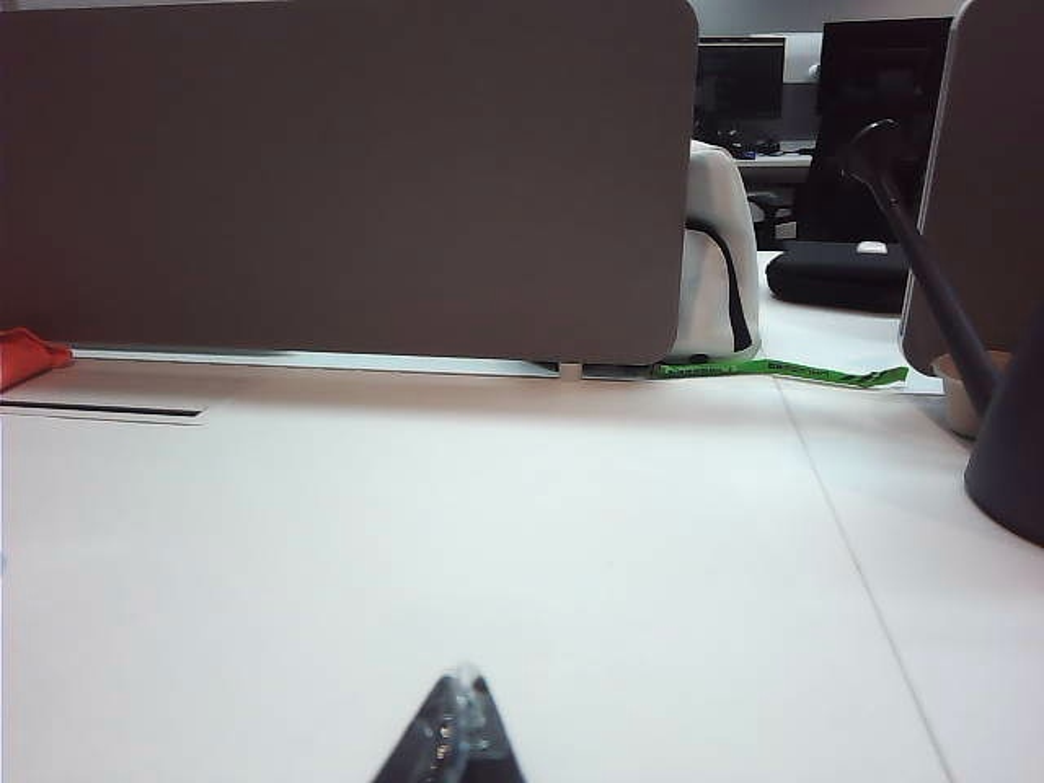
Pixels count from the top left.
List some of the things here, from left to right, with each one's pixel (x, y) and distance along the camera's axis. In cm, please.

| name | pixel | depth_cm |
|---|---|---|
| orange cloth | [23, 356] | 75.0 |
| dark desk divider panel | [485, 178] | 65.8 |
| white backpack | [718, 317] | 75.2 |
| black computer monitor | [738, 79] | 360.5 |
| green lanyard | [759, 366] | 75.2 |
| black office chair | [775, 212] | 348.3 |
| black watering can | [1004, 475] | 48.2 |

